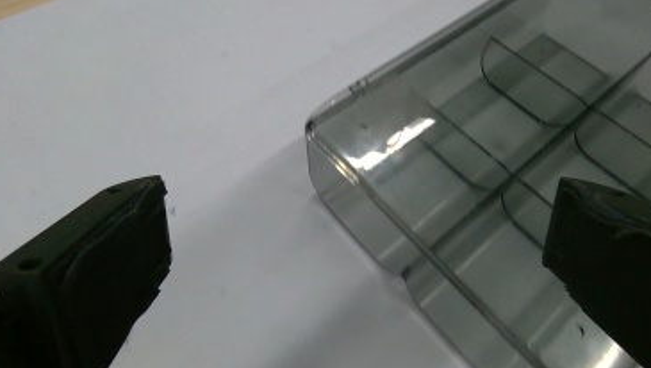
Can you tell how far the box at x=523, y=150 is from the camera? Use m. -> It's roughly 0.196 m from the lens.
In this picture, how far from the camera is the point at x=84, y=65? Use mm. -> About 223 mm.
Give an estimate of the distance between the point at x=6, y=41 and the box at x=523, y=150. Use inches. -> About 11.9 in.
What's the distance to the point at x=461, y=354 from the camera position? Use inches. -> About 5.9 in from the camera.
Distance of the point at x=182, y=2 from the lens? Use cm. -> Around 25.1 cm.
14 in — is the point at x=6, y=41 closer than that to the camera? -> yes
